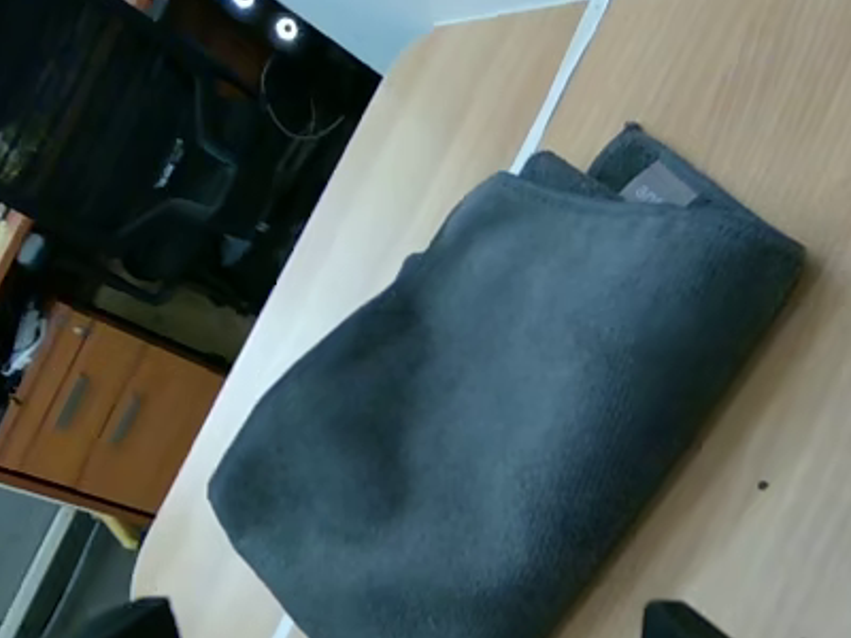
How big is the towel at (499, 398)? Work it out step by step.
Actual size ≈ 23.3 cm
Opposite edges: (310, 636), (687, 164)
Size in pixels = √((687 - 310)² + (636 - 164)²) = 604 px
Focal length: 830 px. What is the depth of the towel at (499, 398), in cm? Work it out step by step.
Distance = focal length × actual size / size in pixels = 830 × 23.3 / 604 = 32.0 cm
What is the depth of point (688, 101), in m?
0.34
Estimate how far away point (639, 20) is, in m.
0.39
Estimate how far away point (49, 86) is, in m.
1.53
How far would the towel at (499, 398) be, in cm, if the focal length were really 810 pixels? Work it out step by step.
Distance = focal length × actual size / size in pixels = 810 × 23.3 / 604 = 31.2 cm
